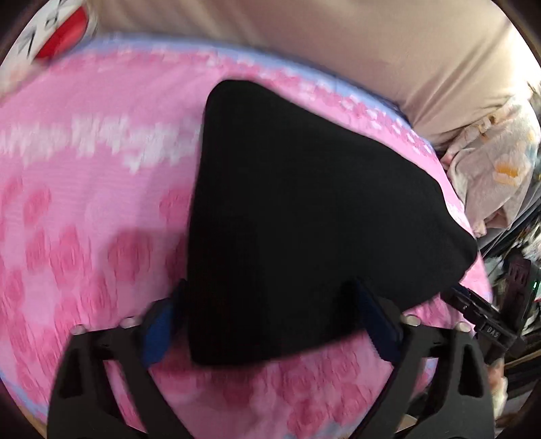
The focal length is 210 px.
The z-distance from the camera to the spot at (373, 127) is 15 inches.
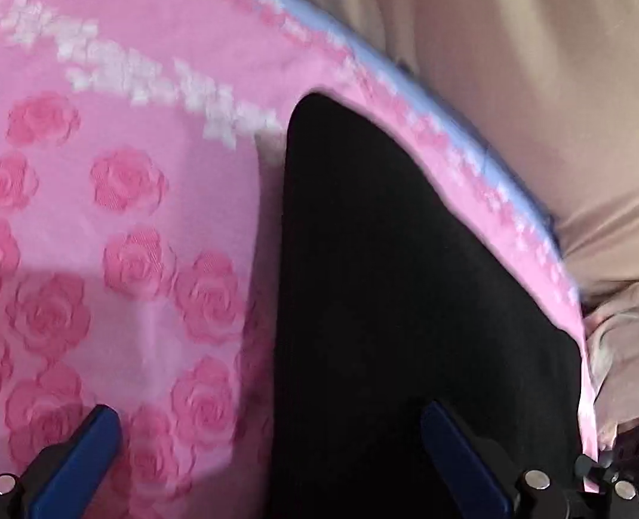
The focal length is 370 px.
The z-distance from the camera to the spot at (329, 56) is 16 inches.
